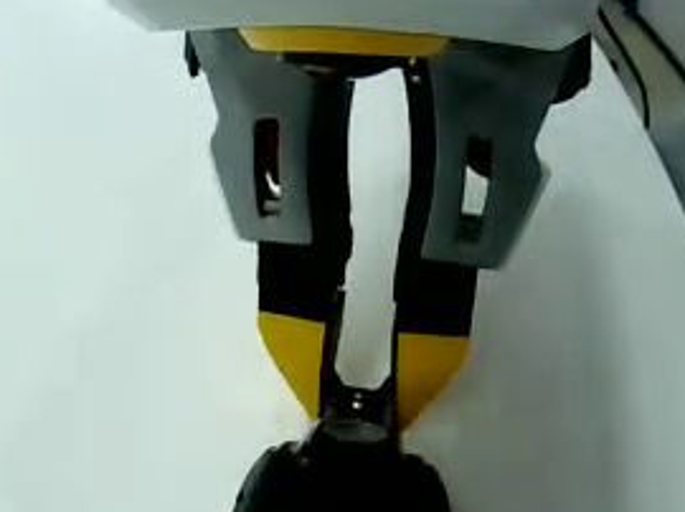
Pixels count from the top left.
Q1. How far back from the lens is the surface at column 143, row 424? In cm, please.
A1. 17.9 cm

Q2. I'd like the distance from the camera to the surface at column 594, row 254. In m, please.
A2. 0.240 m

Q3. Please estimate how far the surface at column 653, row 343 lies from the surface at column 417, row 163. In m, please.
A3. 0.152 m

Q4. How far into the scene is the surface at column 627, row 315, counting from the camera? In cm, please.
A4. 21.6 cm

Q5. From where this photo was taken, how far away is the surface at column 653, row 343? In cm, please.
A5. 20.7 cm

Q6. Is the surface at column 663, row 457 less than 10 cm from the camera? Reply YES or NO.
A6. NO

